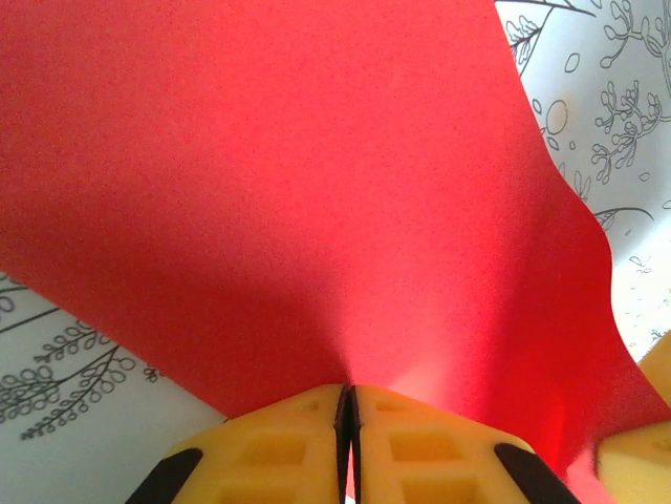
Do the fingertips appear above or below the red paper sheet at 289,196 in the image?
below

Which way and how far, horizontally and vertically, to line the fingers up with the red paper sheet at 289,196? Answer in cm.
left by 1.1 and up by 4.9

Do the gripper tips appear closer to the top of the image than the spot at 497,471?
yes

